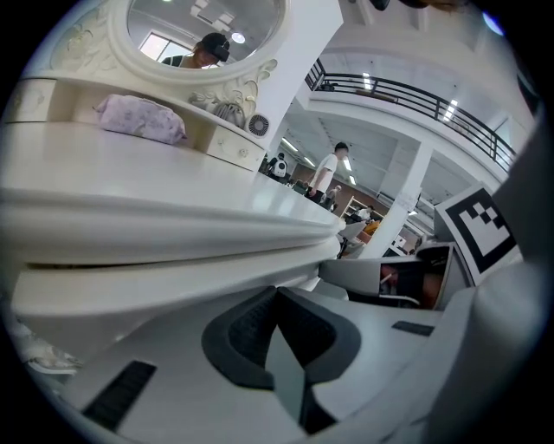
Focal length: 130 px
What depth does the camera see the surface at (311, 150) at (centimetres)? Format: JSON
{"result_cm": 410.6}
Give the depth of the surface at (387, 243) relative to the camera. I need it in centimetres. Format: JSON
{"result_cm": 148.3}
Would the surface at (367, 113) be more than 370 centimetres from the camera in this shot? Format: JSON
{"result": false}
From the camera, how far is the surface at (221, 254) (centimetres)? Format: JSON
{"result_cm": 8.6}
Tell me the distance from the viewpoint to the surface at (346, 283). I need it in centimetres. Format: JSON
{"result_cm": 10.4}
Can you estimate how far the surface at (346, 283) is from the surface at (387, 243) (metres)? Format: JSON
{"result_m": 2.066}
